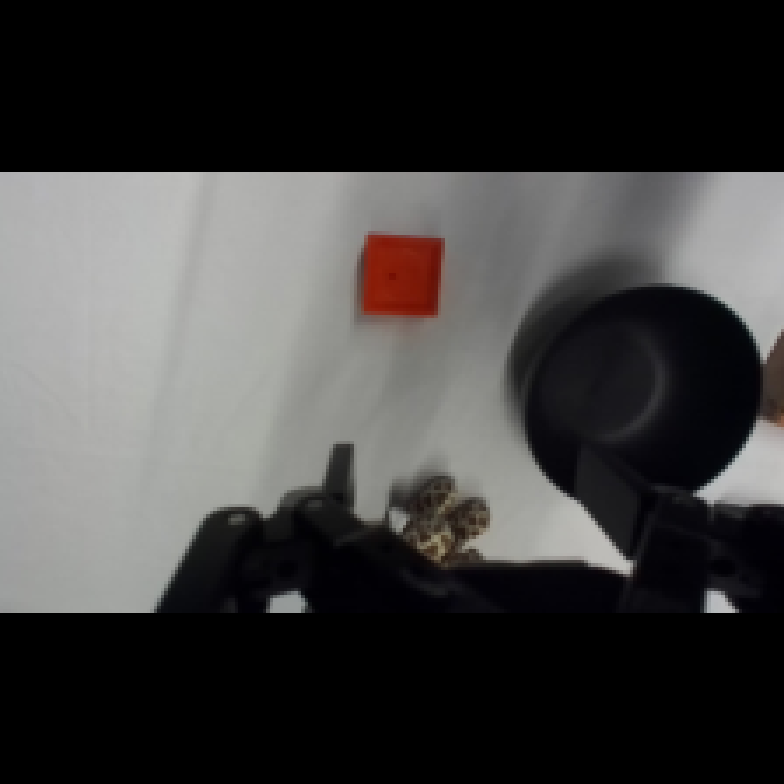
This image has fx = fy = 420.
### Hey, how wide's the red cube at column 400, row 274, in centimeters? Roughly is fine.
6 cm

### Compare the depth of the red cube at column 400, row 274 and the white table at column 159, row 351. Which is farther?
the white table

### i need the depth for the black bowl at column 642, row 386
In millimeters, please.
371 mm

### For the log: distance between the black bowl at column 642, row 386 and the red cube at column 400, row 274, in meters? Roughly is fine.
0.24 m

